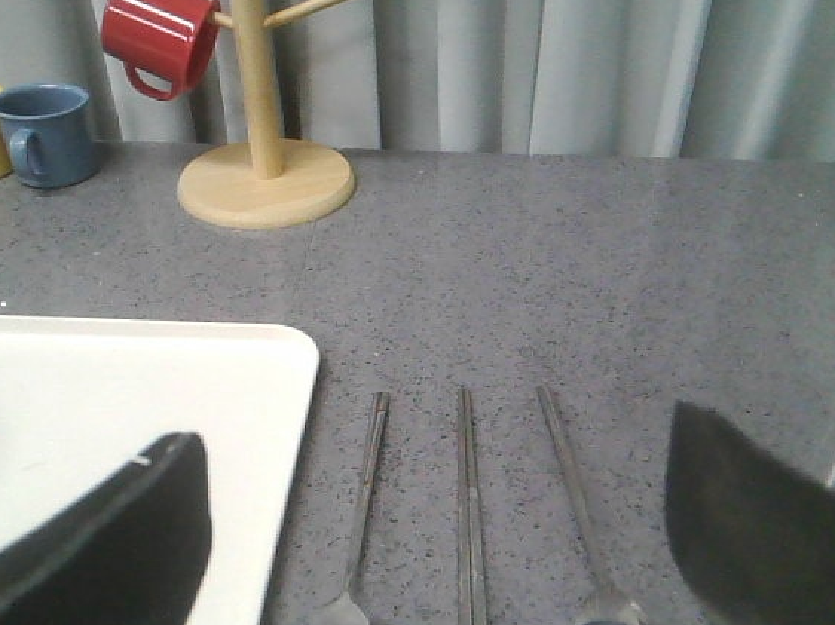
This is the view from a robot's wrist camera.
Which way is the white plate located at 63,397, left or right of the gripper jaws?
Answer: left
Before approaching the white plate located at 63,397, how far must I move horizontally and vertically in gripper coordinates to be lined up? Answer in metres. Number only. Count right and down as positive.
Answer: -0.214, 0.139
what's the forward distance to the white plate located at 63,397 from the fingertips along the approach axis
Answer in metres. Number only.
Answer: 0.270
